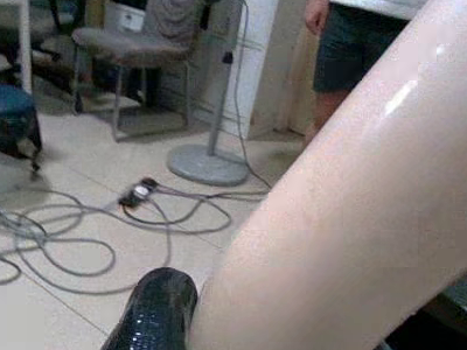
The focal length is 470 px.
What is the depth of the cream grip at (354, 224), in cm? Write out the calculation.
Real size ≈ 2.4 cm
Edges: (289, 171), (436, 292)
Size in the image = sqrt((436 - 289)^2 + (292 - 171)^2) = 190 px
Depth = focal length * real size / size in the image = 470 * 2.4 / 190 = 5.9 cm
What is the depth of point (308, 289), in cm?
5.7
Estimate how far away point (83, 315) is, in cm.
107.8
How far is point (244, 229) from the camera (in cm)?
6.5
